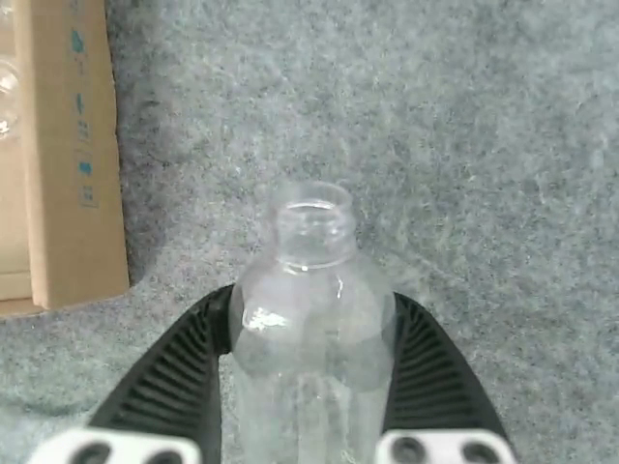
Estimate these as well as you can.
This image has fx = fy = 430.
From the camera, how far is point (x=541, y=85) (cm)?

19.0

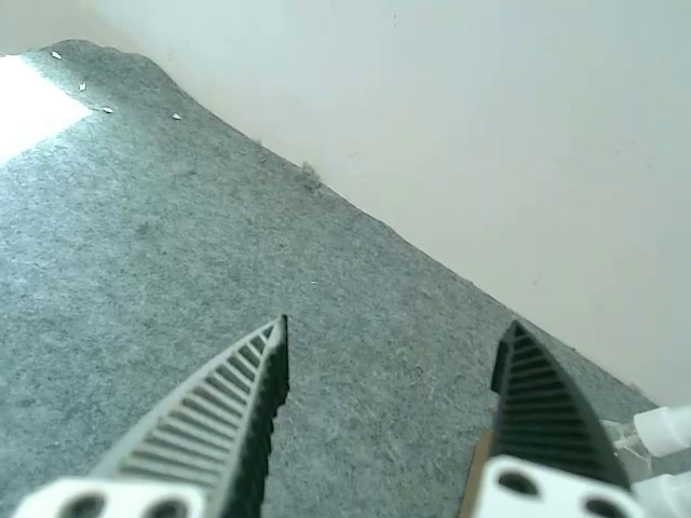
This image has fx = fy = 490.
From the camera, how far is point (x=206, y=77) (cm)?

54.3

